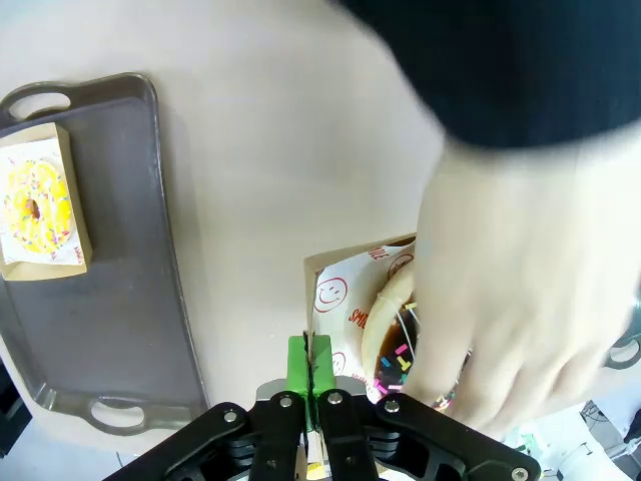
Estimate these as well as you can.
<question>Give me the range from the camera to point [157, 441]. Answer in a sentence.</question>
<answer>The image puts point [157, 441] at a depth of 416mm.</answer>
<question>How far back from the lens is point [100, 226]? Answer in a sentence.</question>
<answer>Point [100, 226] lies at roughly 314mm from the camera.</answer>
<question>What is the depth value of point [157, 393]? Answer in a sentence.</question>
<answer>Relative to the camera, point [157, 393] sits at a depth of 385mm.</answer>
